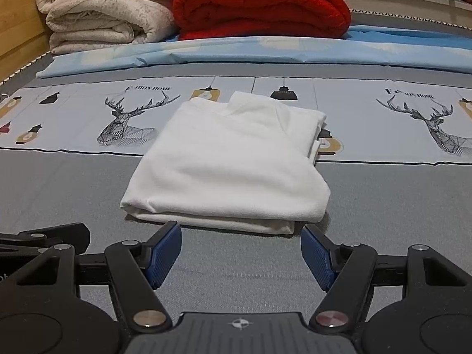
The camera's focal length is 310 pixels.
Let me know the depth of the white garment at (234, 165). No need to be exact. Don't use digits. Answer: thirty-eight centimetres
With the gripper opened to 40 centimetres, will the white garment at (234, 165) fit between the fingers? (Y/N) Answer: Y
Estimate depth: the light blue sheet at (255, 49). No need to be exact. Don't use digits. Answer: eighty-one centimetres
